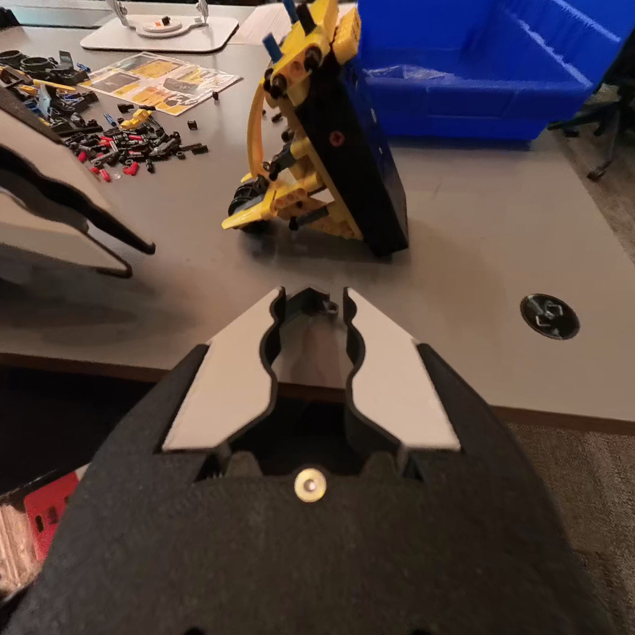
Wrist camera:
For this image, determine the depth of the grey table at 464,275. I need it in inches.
7.6 in

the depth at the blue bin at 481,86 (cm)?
23.0 cm

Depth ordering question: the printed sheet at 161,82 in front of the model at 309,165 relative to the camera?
no

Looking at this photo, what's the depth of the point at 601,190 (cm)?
141.2 cm

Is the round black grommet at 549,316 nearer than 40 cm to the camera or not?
yes

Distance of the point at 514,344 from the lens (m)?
0.164 m

